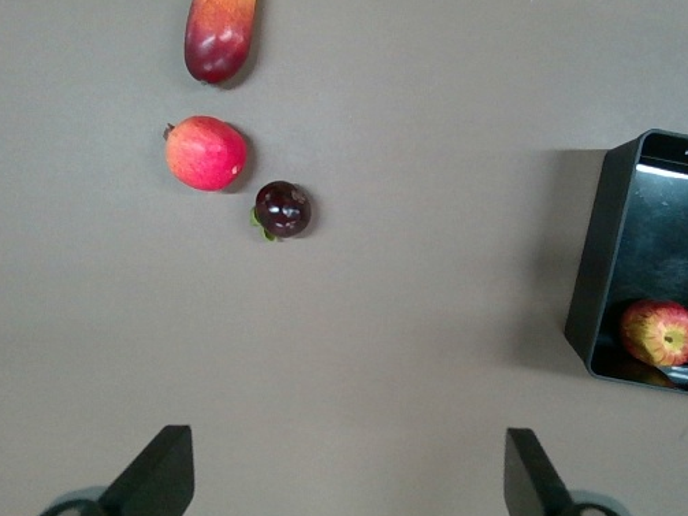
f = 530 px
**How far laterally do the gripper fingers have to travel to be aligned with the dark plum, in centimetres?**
Left by 9.3cm

